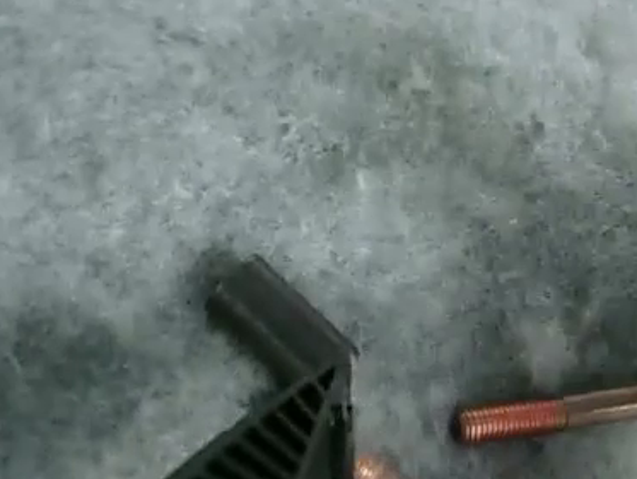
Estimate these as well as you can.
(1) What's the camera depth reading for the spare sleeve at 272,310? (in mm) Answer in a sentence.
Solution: The distance between the lens and the spare sleeve at 272,310 is 186 millimetres.
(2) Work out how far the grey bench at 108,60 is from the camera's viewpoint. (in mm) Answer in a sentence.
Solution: From the lens, the grey bench at 108,60 is about 212 millimetres away.
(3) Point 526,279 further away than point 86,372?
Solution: yes
